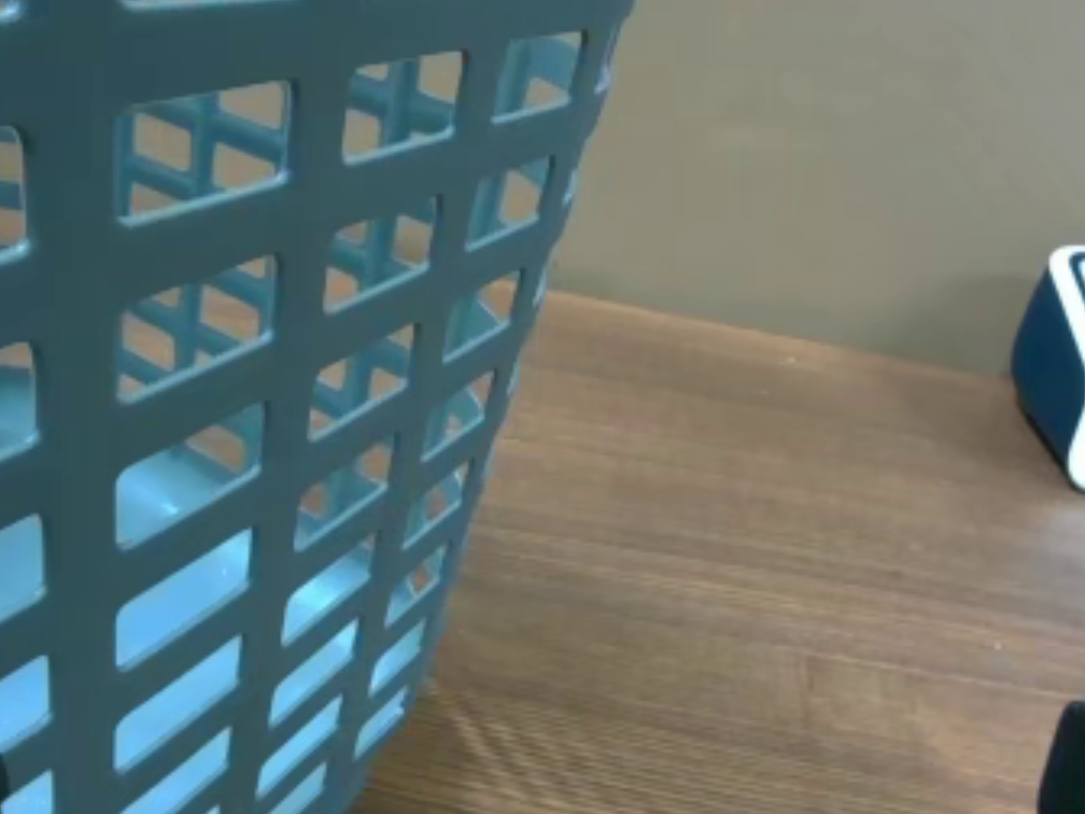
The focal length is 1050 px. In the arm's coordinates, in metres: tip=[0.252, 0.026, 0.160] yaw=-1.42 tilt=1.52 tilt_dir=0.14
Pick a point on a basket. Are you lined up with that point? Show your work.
Basket: pixel (43, 117)
Where the gripper would land if it went straight down: below the picture
Offset right in the picture ≈ -0.052 m
Offset up in the picture ≈ 0.032 m
Picture right, in the arm's axes = (cos(yaw), sin(yaw)) = (cos(-1.42), sin(-1.42)) = (0.150, -0.989)
Picture up, in the arm's axes = (-sin(yaw), cos(yaw)) = (0.989, 0.150)
Move = offset right × picture right + offset up × picture up = -0.052 × (0.150, -0.989) + 0.032 × (0.989, 0.150) = (0.024, 0.056) m
Target = tip + move = (0.252, 0.026) + (0.024, 0.056) = (0.276, 0.082) m
Length of the move = √(0.024² + 0.056²) = 0.061 m
Lined up (within 0.02 m)? 0.061 ≥ 0.02, so no
